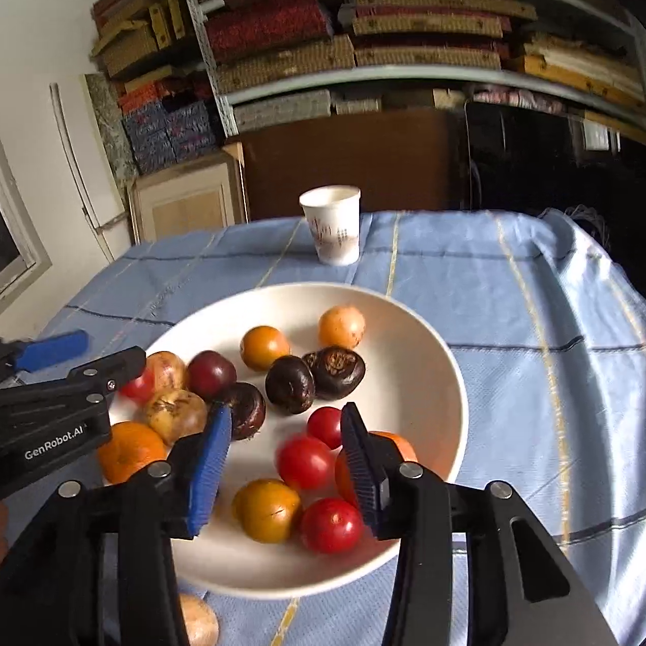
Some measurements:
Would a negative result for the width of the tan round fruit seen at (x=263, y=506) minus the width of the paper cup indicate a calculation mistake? no
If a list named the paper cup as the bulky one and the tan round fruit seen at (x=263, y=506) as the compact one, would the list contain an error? no
